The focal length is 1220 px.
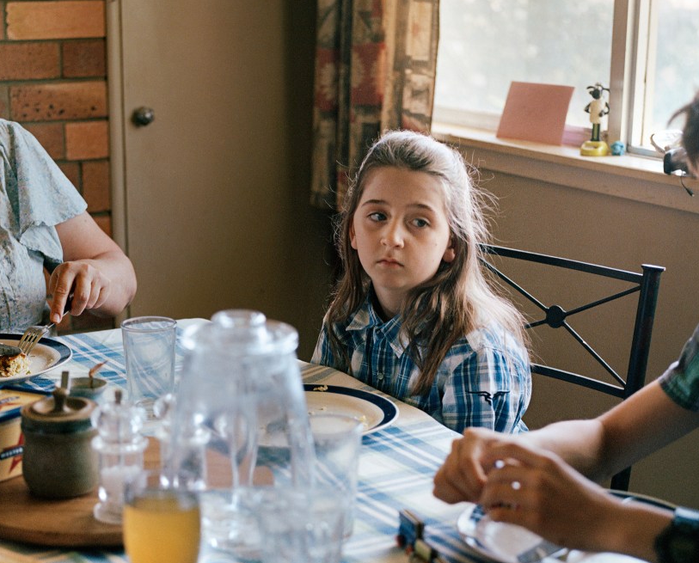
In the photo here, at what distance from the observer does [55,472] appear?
1.41 meters

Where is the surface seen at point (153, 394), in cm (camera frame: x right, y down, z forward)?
(-28, 16, 175)

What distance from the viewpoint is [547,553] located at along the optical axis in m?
1.32

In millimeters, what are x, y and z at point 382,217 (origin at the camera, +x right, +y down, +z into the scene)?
(57, -113, 2168)

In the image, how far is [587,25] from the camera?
3224mm

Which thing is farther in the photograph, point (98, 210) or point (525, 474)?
point (98, 210)

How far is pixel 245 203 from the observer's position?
3.80 metres

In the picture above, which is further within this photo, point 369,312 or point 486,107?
point 486,107

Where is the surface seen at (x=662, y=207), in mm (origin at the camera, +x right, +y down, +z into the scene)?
(707, -165, 2805)

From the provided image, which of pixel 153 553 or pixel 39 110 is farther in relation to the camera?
pixel 39 110

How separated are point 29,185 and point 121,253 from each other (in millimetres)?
255

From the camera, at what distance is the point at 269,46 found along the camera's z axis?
3.75 meters

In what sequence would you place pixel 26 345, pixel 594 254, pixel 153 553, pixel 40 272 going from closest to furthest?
pixel 153 553, pixel 26 345, pixel 40 272, pixel 594 254

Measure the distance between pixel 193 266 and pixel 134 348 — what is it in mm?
2033

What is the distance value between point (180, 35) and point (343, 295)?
1.57 metres

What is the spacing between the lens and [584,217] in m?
3.04

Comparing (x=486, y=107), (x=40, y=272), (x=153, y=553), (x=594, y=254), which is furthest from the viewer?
(x=486, y=107)

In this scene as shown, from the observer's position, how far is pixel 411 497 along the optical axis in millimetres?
1510

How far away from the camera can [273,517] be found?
3.57 ft

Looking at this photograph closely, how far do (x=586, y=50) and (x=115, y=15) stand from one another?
1295 millimetres

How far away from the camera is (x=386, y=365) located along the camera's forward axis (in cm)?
216

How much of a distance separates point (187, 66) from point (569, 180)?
48.1 inches

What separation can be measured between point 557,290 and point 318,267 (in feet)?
3.33
